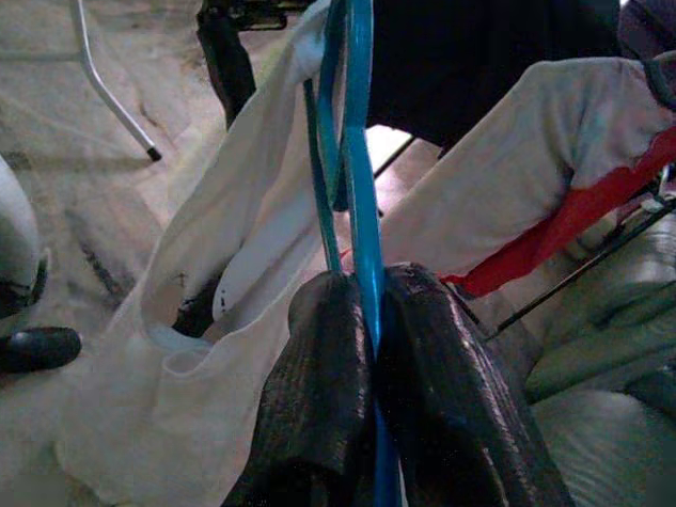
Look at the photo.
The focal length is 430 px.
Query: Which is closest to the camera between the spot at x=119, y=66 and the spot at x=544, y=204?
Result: Of the two, the spot at x=119, y=66 and the spot at x=544, y=204, the one nearest the camera is the spot at x=544, y=204.
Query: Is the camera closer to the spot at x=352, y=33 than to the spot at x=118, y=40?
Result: yep
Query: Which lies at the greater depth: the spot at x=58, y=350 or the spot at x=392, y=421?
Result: Looking at the spot at x=58, y=350 and the spot at x=392, y=421, the one further back is the spot at x=58, y=350.
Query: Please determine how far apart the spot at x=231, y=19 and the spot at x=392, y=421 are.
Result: The straight-line distance between the spot at x=231, y=19 and the spot at x=392, y=421 is 0.223 m.
